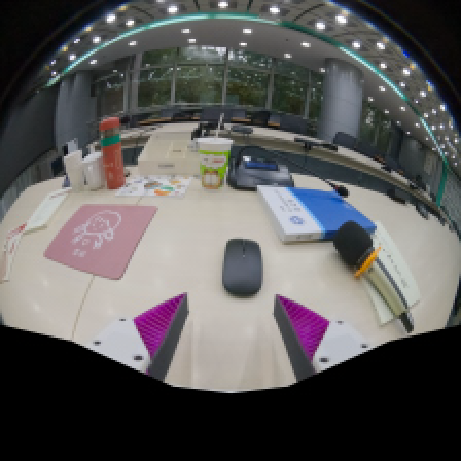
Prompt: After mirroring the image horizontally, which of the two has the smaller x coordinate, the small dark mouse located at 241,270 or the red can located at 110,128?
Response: The small dark mouse

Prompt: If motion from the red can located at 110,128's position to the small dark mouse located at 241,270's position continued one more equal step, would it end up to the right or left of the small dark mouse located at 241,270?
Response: Right

